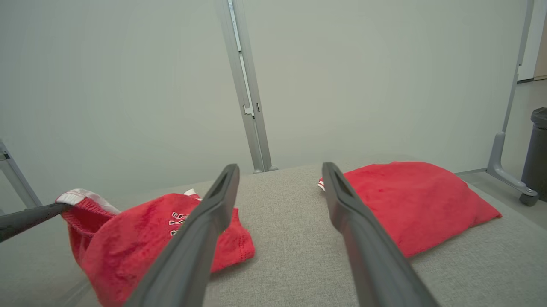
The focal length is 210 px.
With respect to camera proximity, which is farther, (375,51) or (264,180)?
(375,51)

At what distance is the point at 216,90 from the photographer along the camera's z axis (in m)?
0.751

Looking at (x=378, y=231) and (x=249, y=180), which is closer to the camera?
(x=378, y=231)

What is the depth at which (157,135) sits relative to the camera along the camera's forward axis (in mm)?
804

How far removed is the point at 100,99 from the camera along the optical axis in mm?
749

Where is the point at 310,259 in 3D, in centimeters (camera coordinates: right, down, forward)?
(5.0, 14.0, 27.1)

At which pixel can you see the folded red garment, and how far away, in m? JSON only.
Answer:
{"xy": [406, 200], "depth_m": 0.295}

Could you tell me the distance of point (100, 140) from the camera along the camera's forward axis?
2.638 ft

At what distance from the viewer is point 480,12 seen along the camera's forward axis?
2.208 feet

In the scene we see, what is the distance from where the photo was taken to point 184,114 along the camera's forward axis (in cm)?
77.8

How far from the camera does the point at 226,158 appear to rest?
845 mm

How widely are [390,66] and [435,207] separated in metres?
0.624

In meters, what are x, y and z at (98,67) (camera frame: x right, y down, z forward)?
(-0.603, -0.296, 0.711)

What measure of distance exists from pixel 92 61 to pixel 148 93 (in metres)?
0.212

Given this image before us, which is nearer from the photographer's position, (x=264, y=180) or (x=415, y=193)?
(x=415, y=193)

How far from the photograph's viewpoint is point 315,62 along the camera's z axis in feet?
2.396

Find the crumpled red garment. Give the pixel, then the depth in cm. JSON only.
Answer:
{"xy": [141, 238], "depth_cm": 23.6}

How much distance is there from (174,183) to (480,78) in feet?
4.148

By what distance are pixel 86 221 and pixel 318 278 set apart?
11.92 inches
